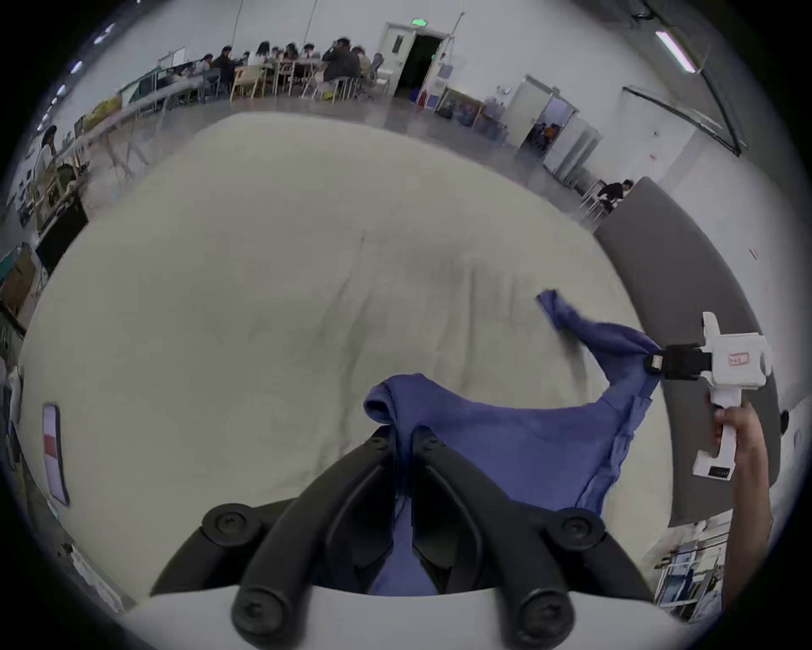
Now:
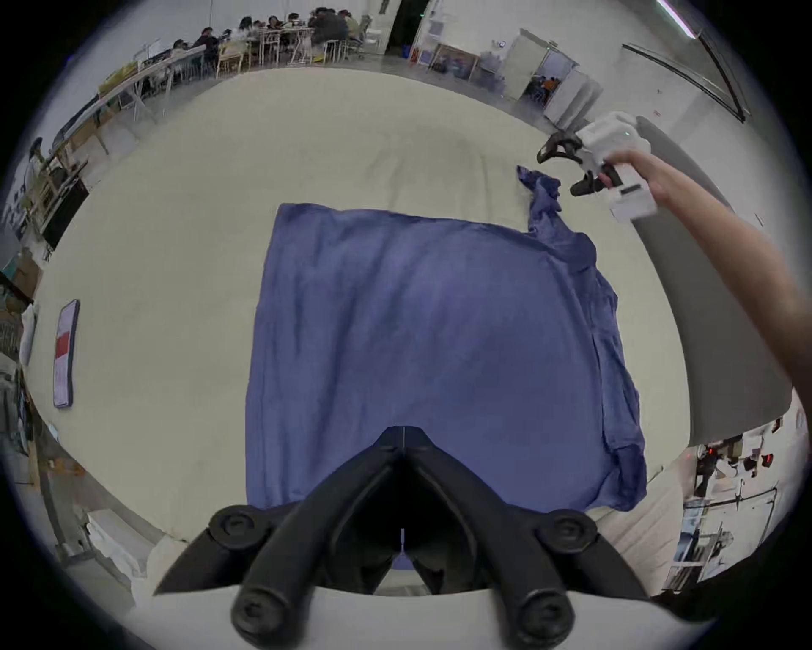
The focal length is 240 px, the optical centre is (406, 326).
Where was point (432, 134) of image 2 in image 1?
[413, 236]
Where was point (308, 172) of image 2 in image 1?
[252, 317]
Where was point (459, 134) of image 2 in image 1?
[446, 229]
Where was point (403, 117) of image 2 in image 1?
[382, 208]
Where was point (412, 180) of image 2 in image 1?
[373, 329]
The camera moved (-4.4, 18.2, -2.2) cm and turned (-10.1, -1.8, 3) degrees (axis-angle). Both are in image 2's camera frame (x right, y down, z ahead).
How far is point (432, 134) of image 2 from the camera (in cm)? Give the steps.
Same point in image 1: (413, 236)
Lens distortion: too large to triangulate
Depth: about 43.0 cm
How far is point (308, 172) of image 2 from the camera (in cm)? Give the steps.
Same point in image 1: (252, 317)
Lens distortion: too large to triangulate
Depth: about 29.3 cm
